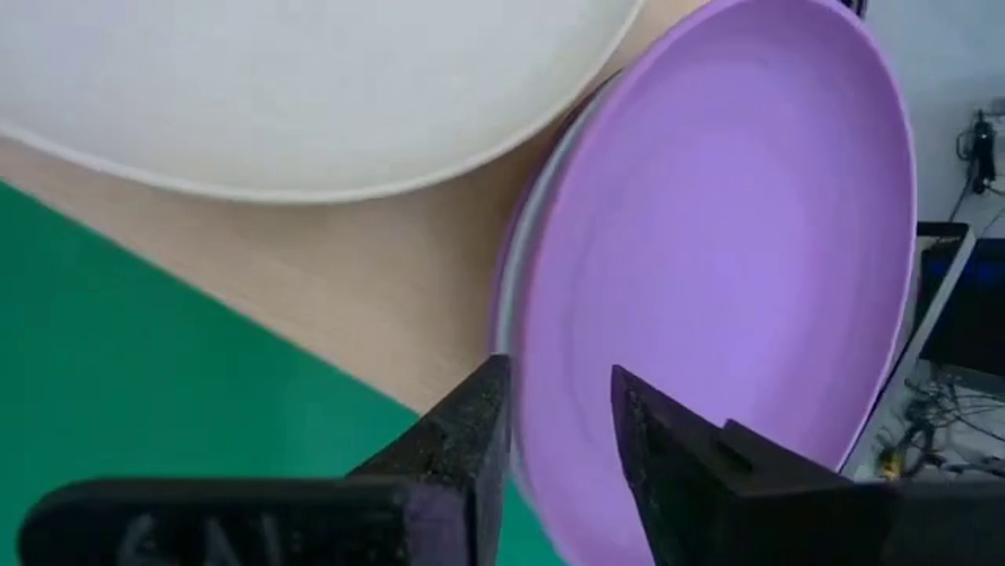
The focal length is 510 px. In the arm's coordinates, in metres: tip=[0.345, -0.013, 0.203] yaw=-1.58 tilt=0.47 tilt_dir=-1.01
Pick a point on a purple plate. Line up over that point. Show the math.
Purple plate: at (738, 268)
Where the gripper would land: (503, 347)
Error right in the image ≈ 0.123 m
Error up in the image ≈ 0.015 m
Image right, in the arm's axes = (cos(yaw), sin(yaw)) = (cos(-1.58), sin(-1.58)) = (-0.009, -1.000)
Image up, in the arm's axes = (-sin(yaw), cos(yaw)) = (1.000, -0.009)
Move = error right * image right + error up * image up = 0.123 * (-0.009, -1.000) + 0.015 * (1.000, -0.009) = (0.014, -0.123) m
Target = tip + move = (0.345, -0.013) + (0.014, -0.123) = (0.359, -0.136) m
Length of the move = sqrt(0.014^2 + (-0.123)^2) = 0.124 m
Lined up already (within 0.02 m)? 0.124 >= 0.02, so no
